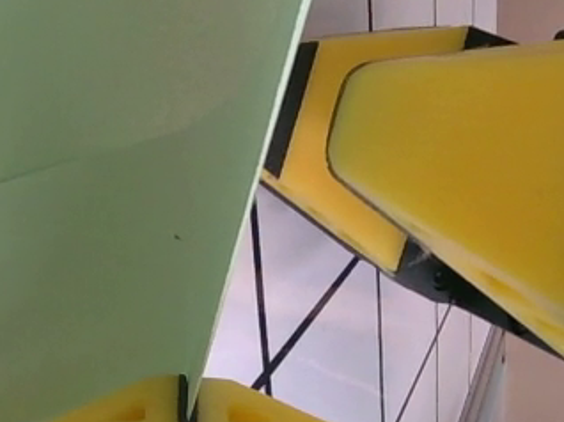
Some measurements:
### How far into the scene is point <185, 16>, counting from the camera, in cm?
8.1 cm

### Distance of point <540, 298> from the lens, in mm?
87 mm

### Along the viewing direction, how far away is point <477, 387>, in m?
0.549 m

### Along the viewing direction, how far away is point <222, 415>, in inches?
3.2 in

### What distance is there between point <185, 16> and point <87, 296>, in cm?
4.0 cm

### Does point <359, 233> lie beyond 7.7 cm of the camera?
yes

